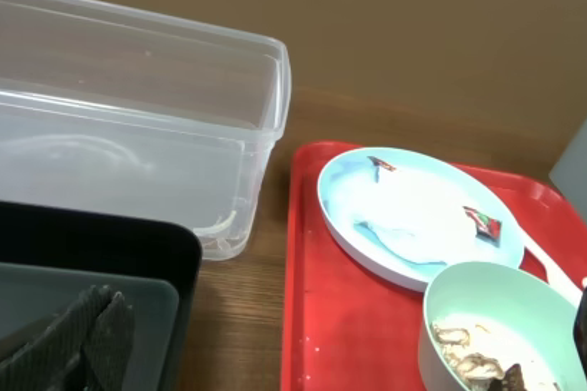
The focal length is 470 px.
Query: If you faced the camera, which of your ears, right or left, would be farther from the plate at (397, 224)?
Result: right
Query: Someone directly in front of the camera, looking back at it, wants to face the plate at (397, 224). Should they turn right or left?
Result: left
